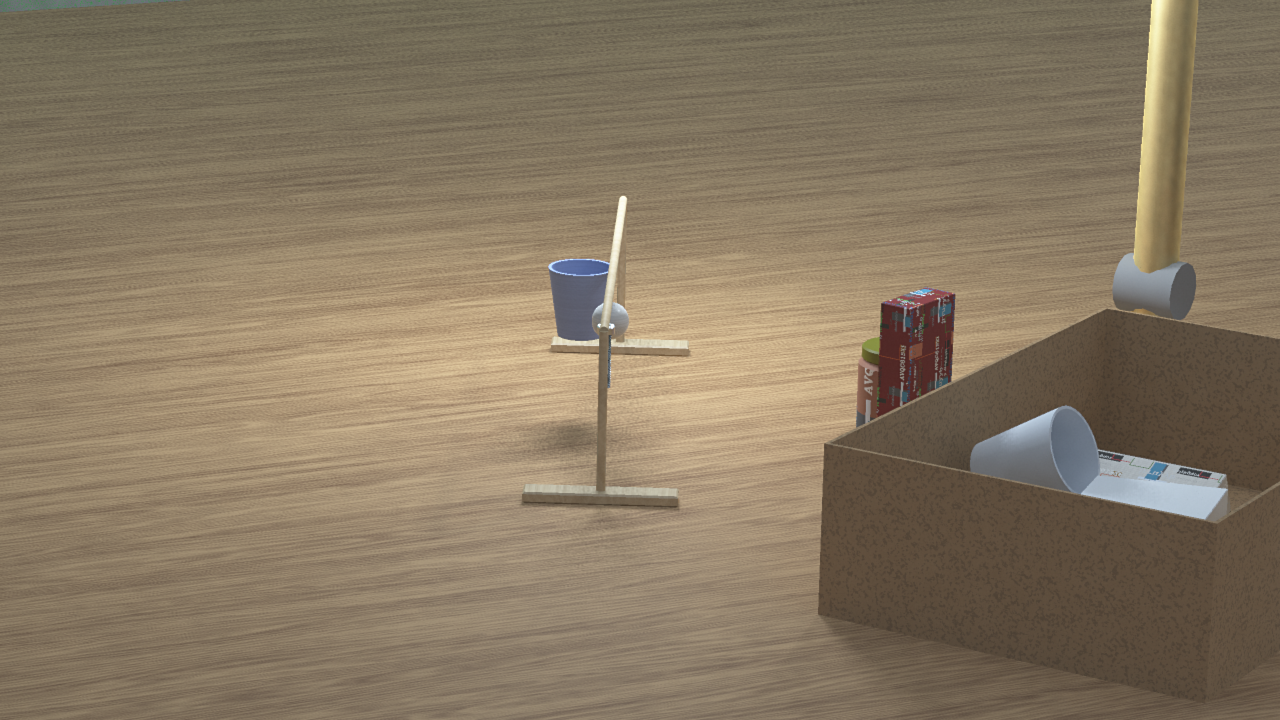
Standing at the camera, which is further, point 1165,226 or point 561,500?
point 1165,226

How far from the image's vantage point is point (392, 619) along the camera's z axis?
144.28 inches

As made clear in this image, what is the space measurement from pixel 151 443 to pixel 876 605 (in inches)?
35.94

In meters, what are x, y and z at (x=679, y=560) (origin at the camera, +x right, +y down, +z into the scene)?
(0.039, 0.197, 3.845)

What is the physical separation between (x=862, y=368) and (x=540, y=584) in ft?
1.972

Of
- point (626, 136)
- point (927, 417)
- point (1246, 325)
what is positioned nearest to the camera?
point (927, 417)

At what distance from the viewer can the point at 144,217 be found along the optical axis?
201.54 inches

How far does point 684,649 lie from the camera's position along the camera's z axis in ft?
11.825

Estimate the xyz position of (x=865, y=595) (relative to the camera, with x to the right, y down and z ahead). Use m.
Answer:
(0.212, 0.221, 3.669)

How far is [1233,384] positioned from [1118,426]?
14.6 cm

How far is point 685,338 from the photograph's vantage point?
4616 millimetres

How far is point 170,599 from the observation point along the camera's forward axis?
3.704m

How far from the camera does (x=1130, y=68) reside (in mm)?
6178

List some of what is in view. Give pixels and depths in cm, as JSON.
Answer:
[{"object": "cup", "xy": [577, 296], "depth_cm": 422.3}]

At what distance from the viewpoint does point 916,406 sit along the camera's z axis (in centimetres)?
379.7

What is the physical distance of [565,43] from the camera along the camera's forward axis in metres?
6.271

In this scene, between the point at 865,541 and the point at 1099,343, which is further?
the point at 1099,343

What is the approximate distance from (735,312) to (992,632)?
3.901 ft
